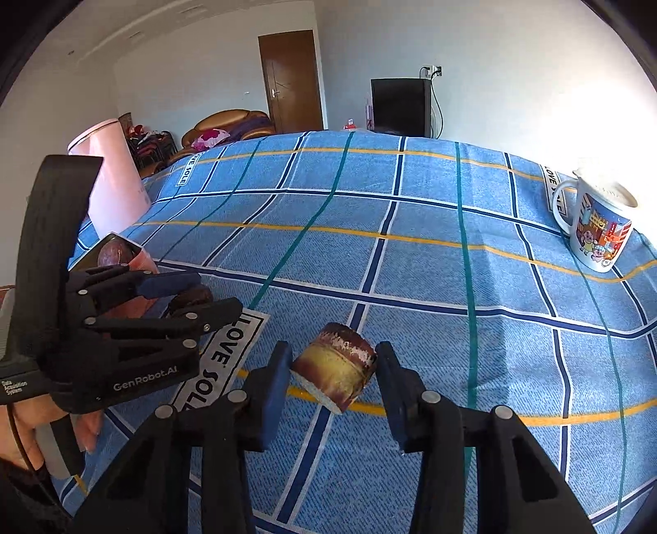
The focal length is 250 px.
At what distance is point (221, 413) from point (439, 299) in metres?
0.154

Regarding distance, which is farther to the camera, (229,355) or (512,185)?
(512,185)

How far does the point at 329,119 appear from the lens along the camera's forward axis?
3513mm

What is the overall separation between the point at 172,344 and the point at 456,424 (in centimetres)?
12.0

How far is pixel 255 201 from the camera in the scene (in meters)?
0.314

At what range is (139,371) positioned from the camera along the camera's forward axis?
78 mm

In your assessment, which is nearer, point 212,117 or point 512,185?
point 512,185

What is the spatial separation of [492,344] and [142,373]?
0.189 m

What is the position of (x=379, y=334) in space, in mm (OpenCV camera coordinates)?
(30, 32, 155)

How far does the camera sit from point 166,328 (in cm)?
11.0

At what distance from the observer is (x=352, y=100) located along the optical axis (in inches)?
95.80

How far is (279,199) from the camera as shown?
12.11 inches

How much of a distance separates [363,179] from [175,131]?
14.295 ft

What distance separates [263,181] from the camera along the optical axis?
1.102ft

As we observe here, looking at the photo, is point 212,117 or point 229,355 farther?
point 212,117

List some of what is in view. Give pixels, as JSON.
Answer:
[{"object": "tall pink container", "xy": [109, 173]}]

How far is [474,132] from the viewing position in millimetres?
1022

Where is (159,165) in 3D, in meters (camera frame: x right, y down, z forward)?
(-2.460, -1.682, 2.710)
